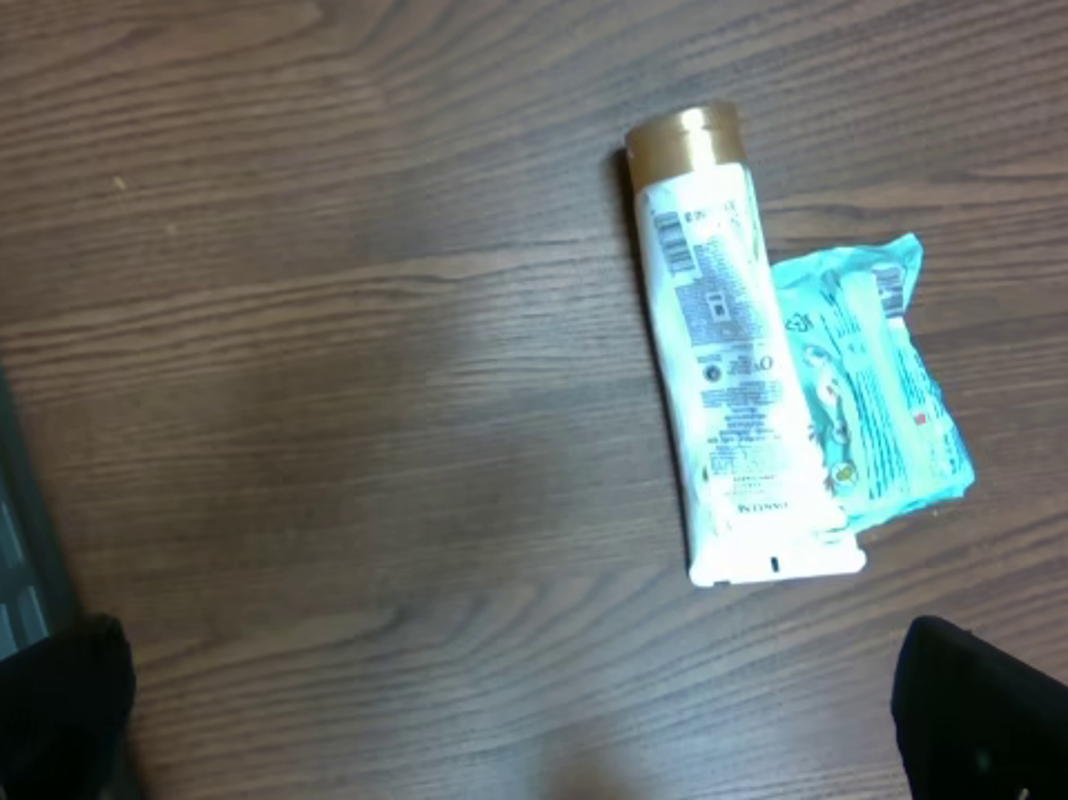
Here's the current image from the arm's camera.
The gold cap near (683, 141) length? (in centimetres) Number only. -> 4.6
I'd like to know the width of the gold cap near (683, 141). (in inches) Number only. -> 1.0
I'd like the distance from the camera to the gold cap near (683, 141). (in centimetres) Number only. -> 29.4
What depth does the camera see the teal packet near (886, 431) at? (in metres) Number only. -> 0.318
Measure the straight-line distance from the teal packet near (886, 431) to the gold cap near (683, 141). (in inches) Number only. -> 6.1
